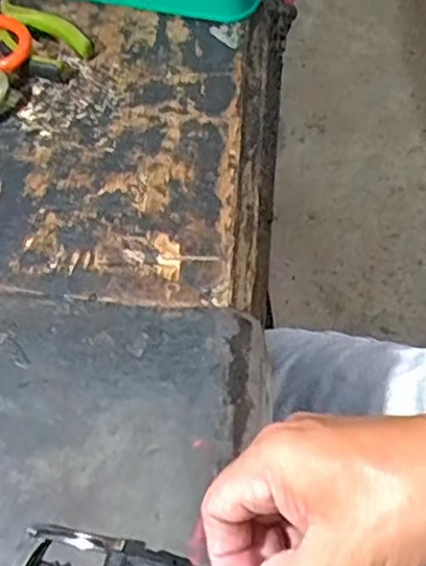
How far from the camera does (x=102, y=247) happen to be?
404 millimetres

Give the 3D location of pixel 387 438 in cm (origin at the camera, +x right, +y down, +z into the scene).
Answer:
(7.0, 6.2, 26.7)

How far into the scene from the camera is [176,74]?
18.34 inches

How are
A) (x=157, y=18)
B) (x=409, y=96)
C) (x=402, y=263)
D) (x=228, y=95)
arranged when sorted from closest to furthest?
1. (x=228, y=95)
2. (x=157, y=18)
3. (x=402, y=263)
4. (x=409, y=96)

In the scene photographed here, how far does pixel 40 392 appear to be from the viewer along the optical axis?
0.36m

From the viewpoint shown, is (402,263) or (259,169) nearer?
(259,169)

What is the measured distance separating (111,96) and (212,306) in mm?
188

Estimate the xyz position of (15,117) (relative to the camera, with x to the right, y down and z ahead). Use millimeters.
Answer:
(-143, -120, 461)

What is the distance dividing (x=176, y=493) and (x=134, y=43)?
330 millimetres

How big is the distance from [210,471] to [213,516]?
1.77 inches

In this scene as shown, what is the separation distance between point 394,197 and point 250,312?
103.5 centimetres

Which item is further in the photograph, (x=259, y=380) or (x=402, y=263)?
(x=402, y=263)

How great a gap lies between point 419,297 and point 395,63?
64.2cm

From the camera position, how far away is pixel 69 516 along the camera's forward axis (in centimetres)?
33.0

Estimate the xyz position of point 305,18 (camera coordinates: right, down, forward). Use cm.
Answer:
(23.5, -67.4, 159.6)

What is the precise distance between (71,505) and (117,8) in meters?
0.37

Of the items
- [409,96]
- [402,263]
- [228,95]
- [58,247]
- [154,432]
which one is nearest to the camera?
[154,432]

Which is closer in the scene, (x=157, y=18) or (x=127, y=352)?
(x=127, y=352)

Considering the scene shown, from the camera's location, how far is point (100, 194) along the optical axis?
1.388ft

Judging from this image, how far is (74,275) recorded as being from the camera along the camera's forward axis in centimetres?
39.6

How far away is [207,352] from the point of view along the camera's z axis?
0.36m

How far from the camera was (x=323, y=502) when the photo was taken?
10.33 inches

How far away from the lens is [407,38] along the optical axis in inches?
62.49
